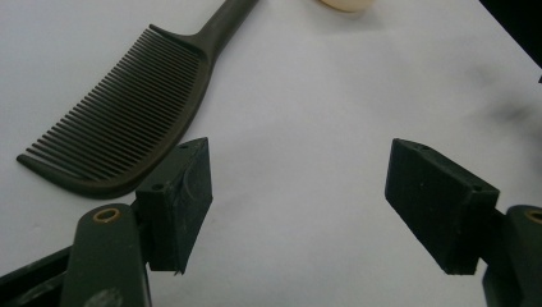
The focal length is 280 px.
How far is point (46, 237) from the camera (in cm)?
11.3
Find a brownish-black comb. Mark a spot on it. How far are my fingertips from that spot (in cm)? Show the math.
Where the fingertips would meet: at (295, 158), depth ~ 11.2 cm
Brownish-black comb: at (95, 155), depth ~ 13.1 cm
Ahead = object depth - fingertip depth = 13.1 - 11.2 = 1.9 cm
Right of the fingertips ~ -9.4 cm
Down from the fingertips ~ -0.1 cm
Total distance = sqrt(ahead**2 + right**2 + down**2) = sqrt(1.9**2 + (-9.4)**2 + (-0.1)**2) = 9.6 cm
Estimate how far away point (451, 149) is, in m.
0.260
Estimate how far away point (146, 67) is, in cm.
16.2
